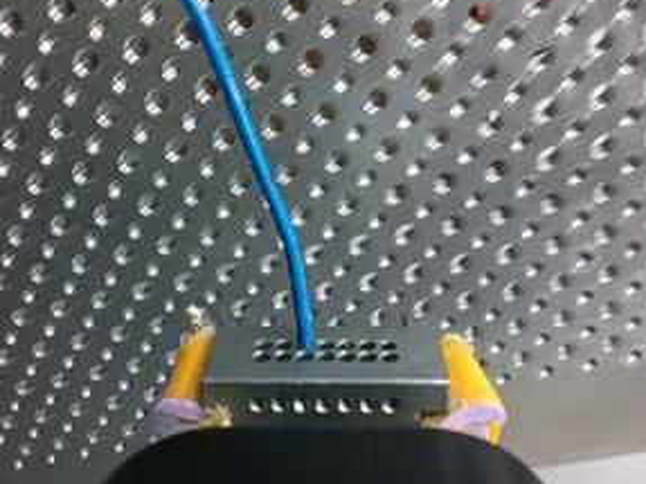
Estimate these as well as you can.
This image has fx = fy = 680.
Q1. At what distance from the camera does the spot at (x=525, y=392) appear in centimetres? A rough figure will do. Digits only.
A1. 33

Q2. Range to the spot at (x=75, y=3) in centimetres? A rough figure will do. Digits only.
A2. 24

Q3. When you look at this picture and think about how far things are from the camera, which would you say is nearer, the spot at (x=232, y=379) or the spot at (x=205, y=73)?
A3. spot at (x=232, y=379)

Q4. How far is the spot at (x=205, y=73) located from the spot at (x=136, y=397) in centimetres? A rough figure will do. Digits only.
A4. 17

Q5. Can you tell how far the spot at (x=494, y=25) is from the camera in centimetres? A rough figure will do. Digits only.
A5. 24

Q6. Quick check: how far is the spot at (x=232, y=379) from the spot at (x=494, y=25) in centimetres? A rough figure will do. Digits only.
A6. 18

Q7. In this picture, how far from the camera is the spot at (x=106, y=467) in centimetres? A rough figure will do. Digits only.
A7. 37

